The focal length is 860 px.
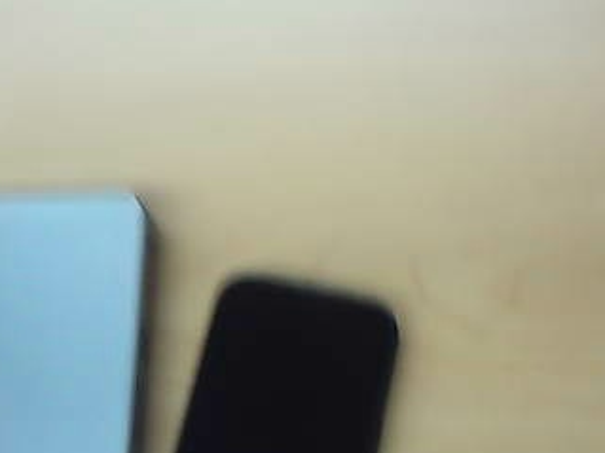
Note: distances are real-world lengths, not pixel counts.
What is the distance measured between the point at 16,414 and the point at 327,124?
0.185m

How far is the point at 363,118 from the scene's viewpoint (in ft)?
1.286

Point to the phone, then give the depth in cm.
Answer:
[296, 444], 34.7 cm

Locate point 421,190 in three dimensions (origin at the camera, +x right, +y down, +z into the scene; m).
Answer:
(0.052, -0.016, 0.379)

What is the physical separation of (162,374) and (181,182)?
3.48 inches

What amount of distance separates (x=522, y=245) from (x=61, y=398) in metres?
0.205

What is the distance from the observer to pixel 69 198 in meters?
0.384

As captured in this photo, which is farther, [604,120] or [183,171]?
[183,171]

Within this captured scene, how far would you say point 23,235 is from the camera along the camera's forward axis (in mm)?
383

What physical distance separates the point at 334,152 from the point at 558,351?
0.129 metres

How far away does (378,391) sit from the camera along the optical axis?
1.139 feet

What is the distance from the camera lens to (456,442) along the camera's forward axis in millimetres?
348

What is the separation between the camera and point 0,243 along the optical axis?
1.260 ft

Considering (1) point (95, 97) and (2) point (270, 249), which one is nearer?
(2) point (270, 249)

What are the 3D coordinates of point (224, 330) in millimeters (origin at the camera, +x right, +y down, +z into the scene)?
(-33, 44, 365)

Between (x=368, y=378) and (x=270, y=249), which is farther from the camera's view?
(x=270, y=249)

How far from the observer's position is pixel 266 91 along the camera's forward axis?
0.404 m

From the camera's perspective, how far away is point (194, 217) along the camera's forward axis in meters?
0.394
